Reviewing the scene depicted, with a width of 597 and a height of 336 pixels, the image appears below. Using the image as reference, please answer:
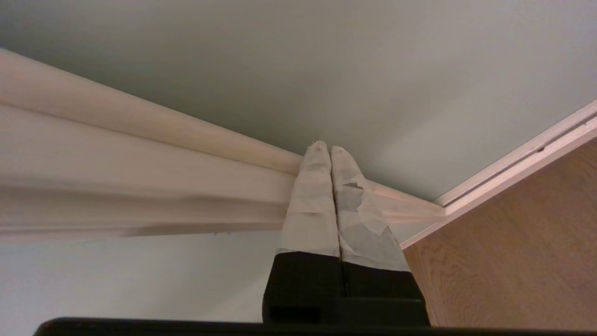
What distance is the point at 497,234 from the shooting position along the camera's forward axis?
28.38 inches

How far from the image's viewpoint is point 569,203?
67.0cm

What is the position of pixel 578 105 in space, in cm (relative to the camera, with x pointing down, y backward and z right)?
(-13.0, -59.9, 56.3)

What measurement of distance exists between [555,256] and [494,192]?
0.610 ft

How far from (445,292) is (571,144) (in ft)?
1.451

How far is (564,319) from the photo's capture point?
0.636 metres

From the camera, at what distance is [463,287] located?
73.1 centimetres

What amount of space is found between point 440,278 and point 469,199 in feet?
0.733

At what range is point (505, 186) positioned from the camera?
27.15 inches

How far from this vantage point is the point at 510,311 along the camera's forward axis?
26.76 inches

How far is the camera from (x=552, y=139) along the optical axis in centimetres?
64.0

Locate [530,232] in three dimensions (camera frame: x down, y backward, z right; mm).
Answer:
(147, -692, 537)

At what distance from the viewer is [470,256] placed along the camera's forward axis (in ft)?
2.420

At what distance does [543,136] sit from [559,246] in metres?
0.250

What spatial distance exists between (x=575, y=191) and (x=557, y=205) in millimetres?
46

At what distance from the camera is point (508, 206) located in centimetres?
72.2

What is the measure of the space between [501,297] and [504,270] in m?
0.063

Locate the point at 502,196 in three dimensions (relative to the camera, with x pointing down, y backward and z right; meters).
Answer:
(0.067, -0.729, 0.496)
